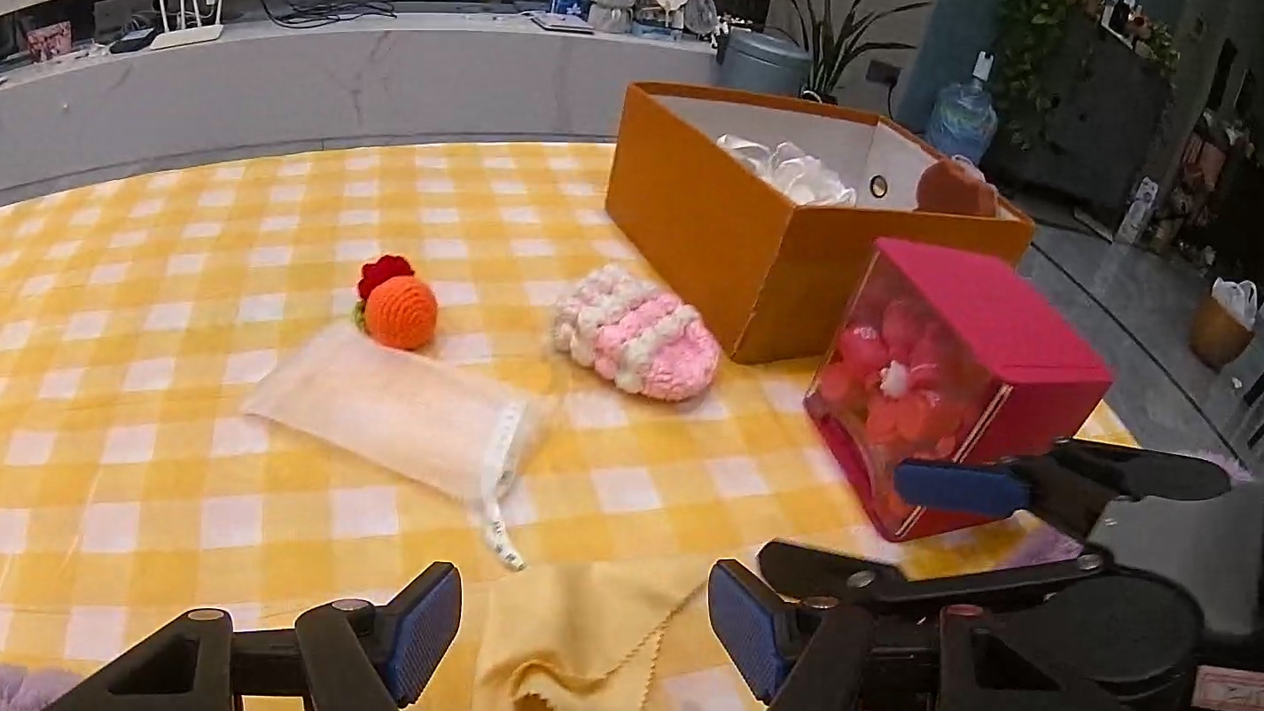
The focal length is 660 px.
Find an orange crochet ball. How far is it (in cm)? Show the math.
Position in the image: (401, 311)
Opposite edges: (364, 312), (437, 312)
Size in the image = 437 - 364 = 73 px
True size ~ 4.1 cm
Depth = focal length * true size / size in the image = 660 * 4.1 / 73 = 37.1 cm
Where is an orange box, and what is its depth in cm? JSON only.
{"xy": [769, 271], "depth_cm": 35.7}
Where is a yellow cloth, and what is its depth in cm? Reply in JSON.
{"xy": [71, 471], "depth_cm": 25.8}
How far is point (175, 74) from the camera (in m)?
1.239
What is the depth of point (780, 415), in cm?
37.6
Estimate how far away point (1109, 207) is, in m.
2.463
